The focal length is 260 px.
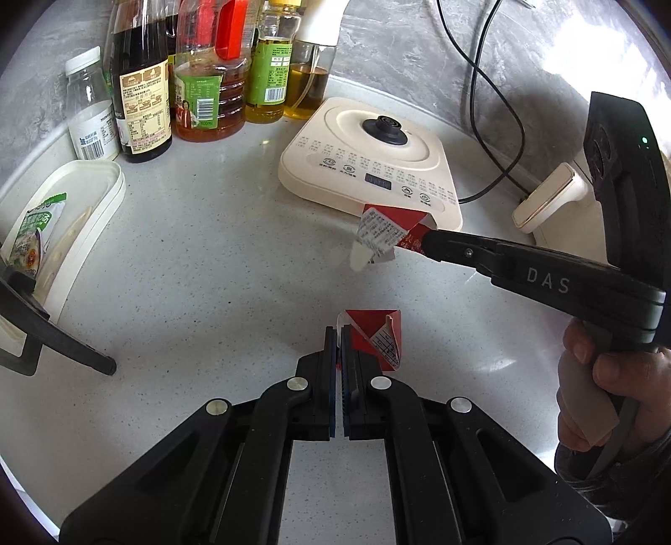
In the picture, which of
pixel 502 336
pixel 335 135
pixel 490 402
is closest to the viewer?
pixel 490 402

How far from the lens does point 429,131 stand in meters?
0.318

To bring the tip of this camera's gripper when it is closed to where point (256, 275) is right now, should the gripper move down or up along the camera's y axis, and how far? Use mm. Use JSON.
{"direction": "up", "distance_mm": 31}

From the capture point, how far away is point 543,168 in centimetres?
31.7

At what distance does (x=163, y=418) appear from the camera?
0.101 meters

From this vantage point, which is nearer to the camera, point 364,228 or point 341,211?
point 364,228

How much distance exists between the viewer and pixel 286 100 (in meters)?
0.273

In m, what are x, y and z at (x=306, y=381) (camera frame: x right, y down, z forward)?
(-0.009, 0.036, 0.078)

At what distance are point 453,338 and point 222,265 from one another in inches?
6.98

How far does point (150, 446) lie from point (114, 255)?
0.440 ft

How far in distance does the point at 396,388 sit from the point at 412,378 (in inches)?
3.64

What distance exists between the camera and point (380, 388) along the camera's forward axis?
7.5 centimetres

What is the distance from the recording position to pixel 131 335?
0.119 m

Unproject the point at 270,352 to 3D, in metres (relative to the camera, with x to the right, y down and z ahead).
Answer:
(-0.038, 0.049, 0.142)

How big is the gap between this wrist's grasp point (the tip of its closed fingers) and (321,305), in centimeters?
3.9

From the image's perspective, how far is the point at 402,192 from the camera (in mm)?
211

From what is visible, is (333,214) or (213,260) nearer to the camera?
(213,260)

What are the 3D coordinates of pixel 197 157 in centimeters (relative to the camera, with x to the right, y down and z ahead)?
(-13.7, -11.1, 21.3)

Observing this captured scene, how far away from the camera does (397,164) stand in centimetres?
23.6

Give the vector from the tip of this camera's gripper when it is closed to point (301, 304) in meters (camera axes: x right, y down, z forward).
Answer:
(-0.021, -0.012, 0.033)

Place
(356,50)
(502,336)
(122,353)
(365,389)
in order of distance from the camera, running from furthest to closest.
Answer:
(356,50) → (502,336) → (122,353) → (365,389)

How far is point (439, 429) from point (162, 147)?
30.5 cm

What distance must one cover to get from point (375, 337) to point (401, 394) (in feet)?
0.207

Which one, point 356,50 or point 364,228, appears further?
point 356,50

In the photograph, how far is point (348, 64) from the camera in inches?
11.23

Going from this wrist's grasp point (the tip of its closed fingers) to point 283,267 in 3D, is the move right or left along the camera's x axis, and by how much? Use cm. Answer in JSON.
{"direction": "left", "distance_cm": 3.5}

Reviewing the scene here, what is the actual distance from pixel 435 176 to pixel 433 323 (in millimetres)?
157
